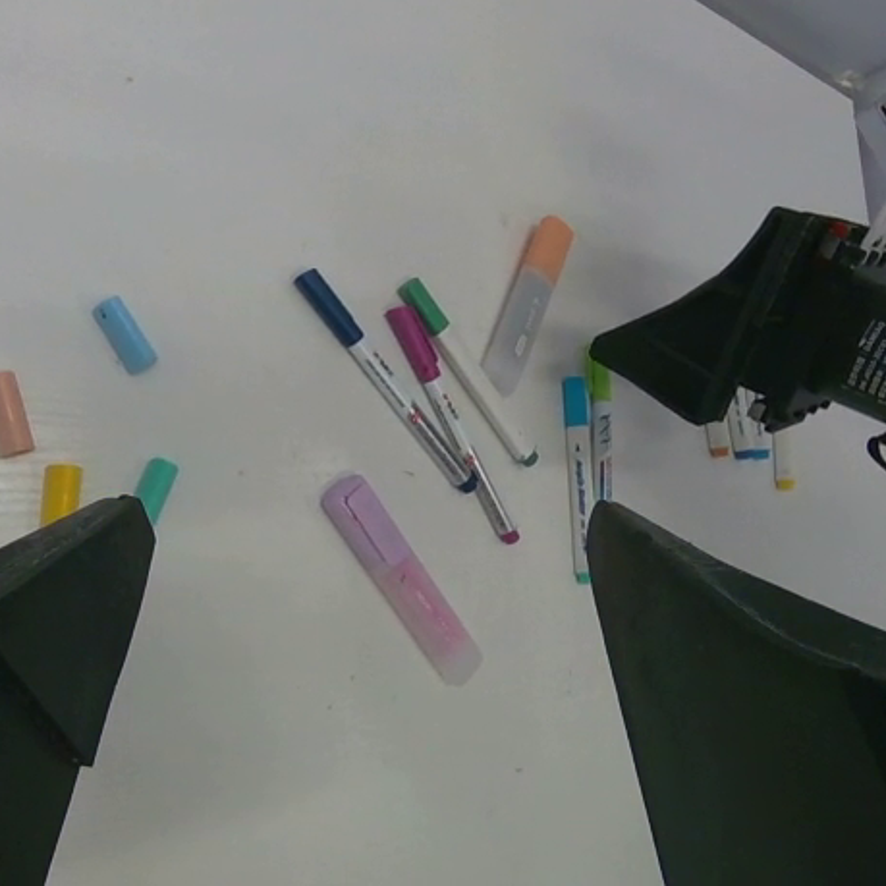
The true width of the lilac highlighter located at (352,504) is 0.9 inches.
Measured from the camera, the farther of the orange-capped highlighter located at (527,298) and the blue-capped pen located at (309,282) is the orange-capped highlighter.
